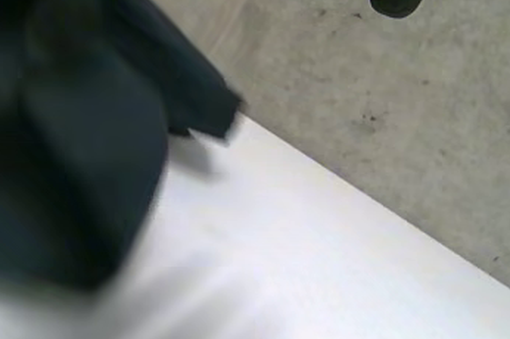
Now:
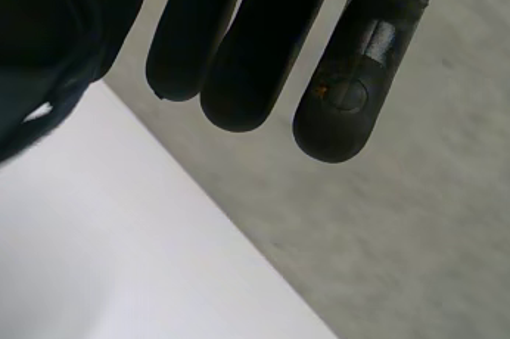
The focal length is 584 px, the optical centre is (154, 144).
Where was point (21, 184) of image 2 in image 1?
[362, 290]
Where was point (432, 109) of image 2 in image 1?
out of view
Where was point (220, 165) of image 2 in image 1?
[499, 248]
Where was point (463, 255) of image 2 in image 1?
out of view
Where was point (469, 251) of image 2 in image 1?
out of view
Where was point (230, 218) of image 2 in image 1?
out of view
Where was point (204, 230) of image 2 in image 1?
[508, 311]
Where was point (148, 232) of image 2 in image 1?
[465, 317]
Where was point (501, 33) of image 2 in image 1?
out of view
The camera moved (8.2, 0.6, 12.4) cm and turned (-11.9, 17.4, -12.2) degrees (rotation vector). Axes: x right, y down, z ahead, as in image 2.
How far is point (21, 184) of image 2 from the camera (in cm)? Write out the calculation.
Same point in image 1: (362, 290)
Lens distortion: small
Without the rotation = (362, 290) rotated by (11.9, -17.4, 12.2) degrees = (154, 181)
Disparity in x = 154 - 21 = 133 px
Pixels from centre = 154 - 154 = 0 px
Depth = (focal length * move right - pixels from centre * move ahead) / disparity = (584 * 8.2 - 0 * 12.4) / 133 = (4788.8 - 0) / 133 = 4788.8 / 133 = 36.0 cm
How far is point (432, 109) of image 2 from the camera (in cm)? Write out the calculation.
Same point in image 1: out of view, so can't triangulate
Estimated depth ≈ 52.1 cm
